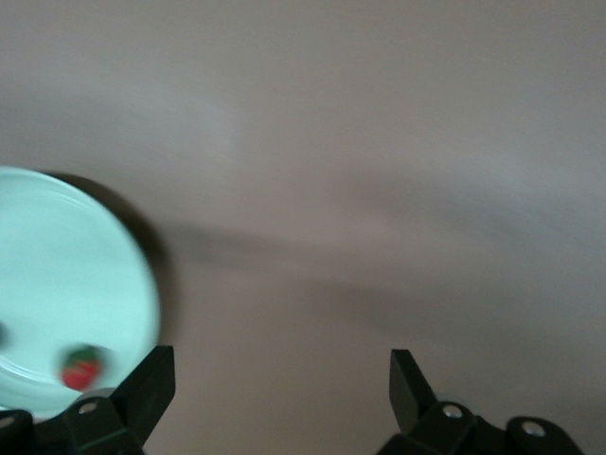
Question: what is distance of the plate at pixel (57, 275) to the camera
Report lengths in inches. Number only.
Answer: 11.5

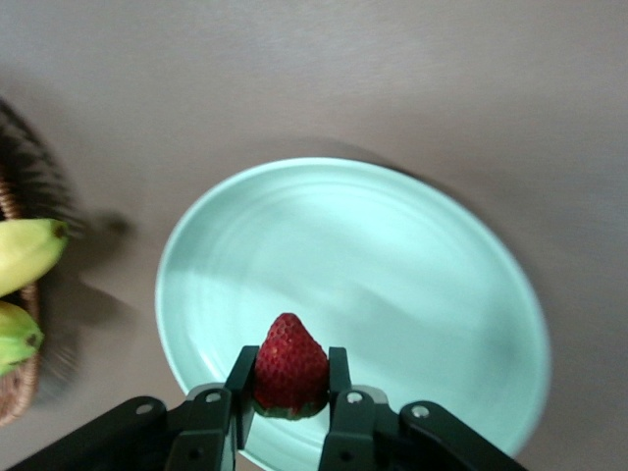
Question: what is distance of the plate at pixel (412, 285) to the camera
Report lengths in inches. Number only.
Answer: 7.4

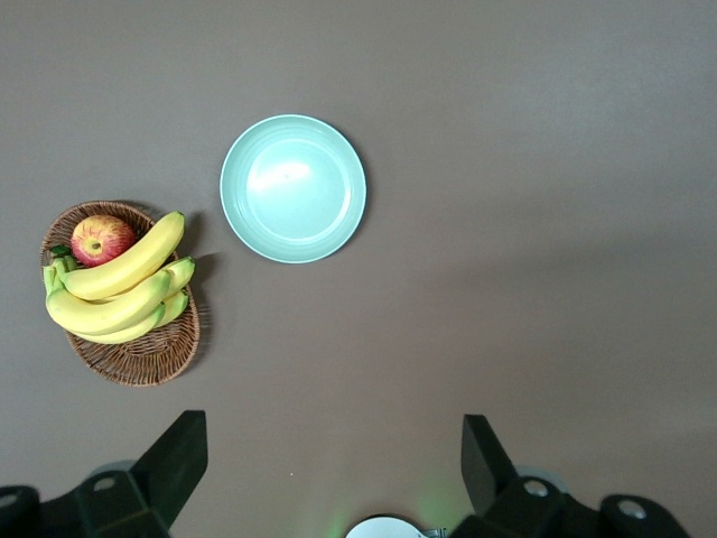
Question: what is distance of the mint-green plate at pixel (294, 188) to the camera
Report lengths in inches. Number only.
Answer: 23.8

